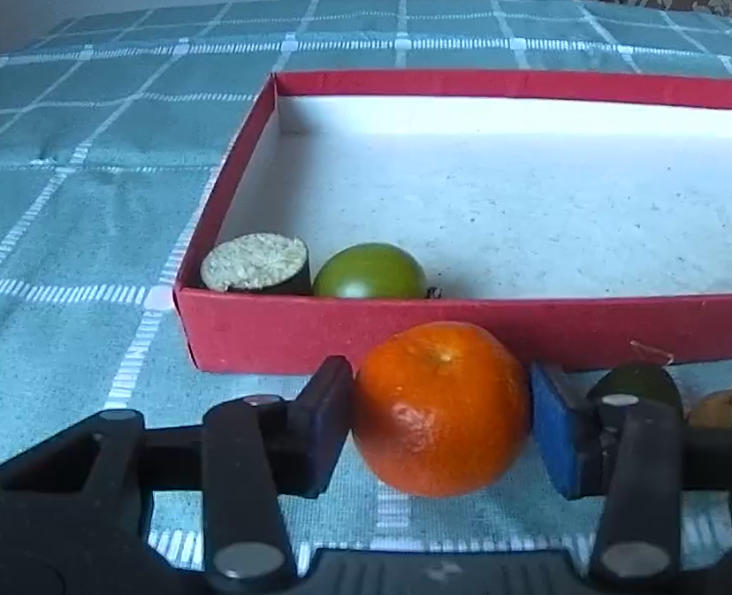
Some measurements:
**Is it more than 300 millimetres from the camera to the red box near (576,327)?**
No

**What's the camera depth reading for the spot at pixel (581,486)? Write numbers in words.**
One hundred two millimetres

**Could you work out the distance between the red box near (576,327) and the spot at pixel (299,445)? Write numbers in words.**
One hundred eight millimetres

**Quick one: depth of the spot at pixel (656,257)? Write numbers in words.**
Two hundred forty-eight millimetres

**Camera distance of the spot at pixel (361,255)? Write numbers in words.**
One hundred ninety-nine millimetres

**Depth estimate for the spot at pixel (86,369), please. Write numbers in words.**
Two hundred twelve millimetres

